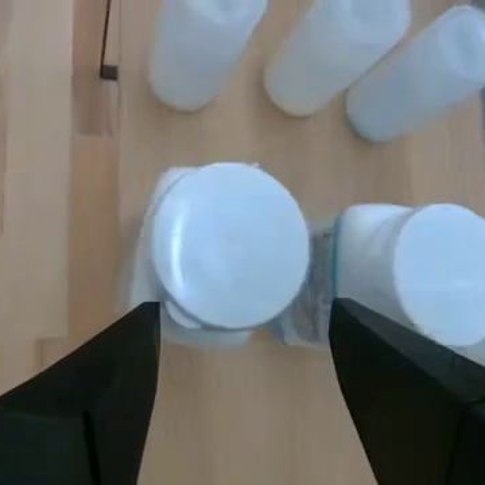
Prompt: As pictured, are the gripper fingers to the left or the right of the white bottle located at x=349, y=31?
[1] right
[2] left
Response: 2

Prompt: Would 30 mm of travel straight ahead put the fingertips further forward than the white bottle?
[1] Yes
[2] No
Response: 2

